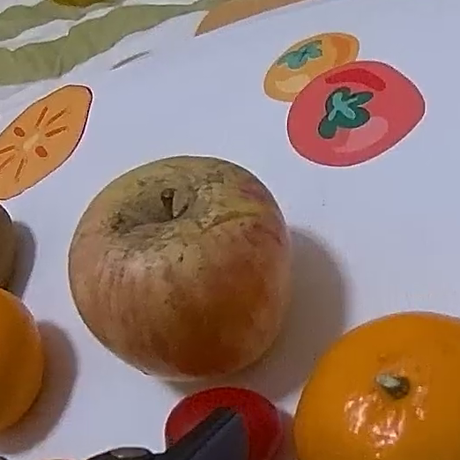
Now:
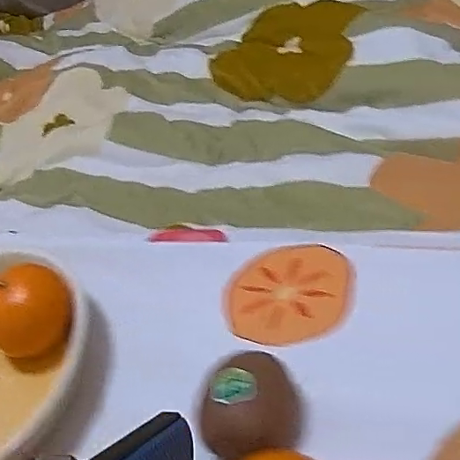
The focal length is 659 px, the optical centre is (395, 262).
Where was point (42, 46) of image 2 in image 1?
out of view
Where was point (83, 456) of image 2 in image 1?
out of view
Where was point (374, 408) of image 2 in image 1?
hidden
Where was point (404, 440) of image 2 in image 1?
hidden
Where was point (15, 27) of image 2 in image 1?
out of view
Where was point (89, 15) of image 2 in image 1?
out of view
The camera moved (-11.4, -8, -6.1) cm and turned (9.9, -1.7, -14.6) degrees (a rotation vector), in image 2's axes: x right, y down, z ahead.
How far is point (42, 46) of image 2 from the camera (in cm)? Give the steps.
Match in image 1: out of view, so can't triangulate
Depth ≈ 126.6 cm
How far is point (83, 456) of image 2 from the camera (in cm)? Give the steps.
Match in image 1: out of view, so can't triangulate
Depth ≈ 33.1 cm
